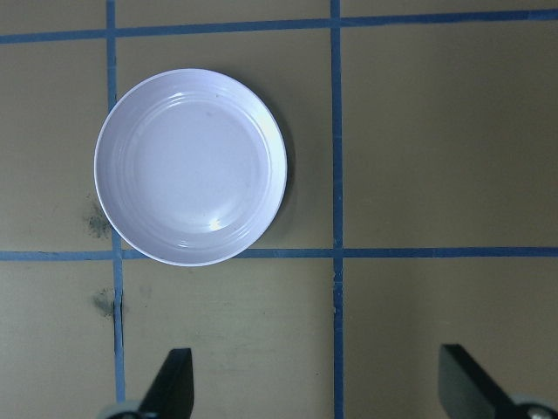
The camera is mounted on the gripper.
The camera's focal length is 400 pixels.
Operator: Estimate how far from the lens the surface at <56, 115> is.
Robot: 442 mm
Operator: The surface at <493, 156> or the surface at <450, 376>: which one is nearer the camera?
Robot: the surface at <450, 376>
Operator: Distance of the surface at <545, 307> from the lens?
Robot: 410 mm
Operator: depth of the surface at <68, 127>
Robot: 441 mm
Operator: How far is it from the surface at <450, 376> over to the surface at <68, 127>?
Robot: 447 mm
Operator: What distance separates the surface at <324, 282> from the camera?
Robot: 426 mm
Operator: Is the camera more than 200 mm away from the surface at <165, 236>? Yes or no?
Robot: yes
